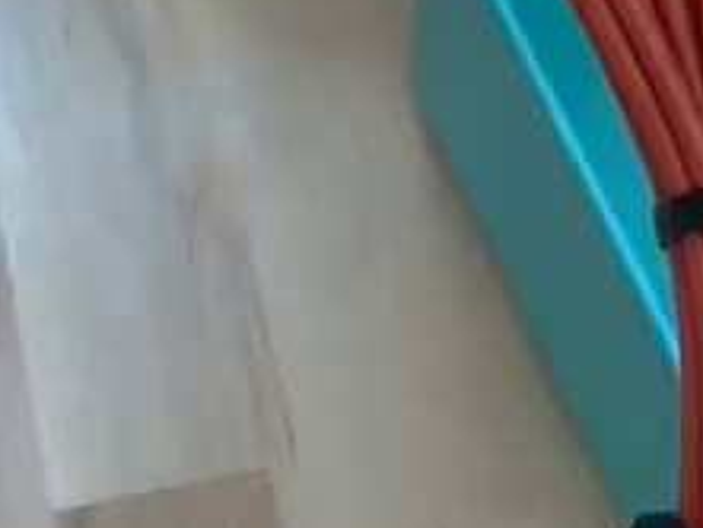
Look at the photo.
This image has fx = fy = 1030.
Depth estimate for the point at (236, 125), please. Roughly 24.2 cm.
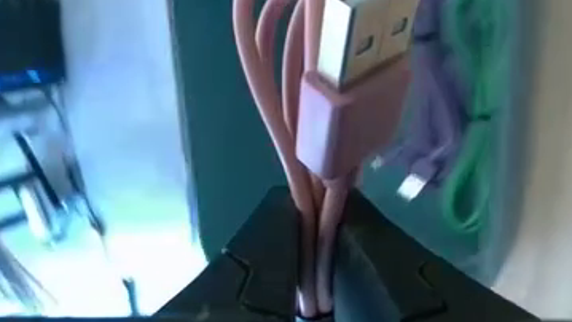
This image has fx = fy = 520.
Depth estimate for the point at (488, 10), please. Roughly 29.4 cm.
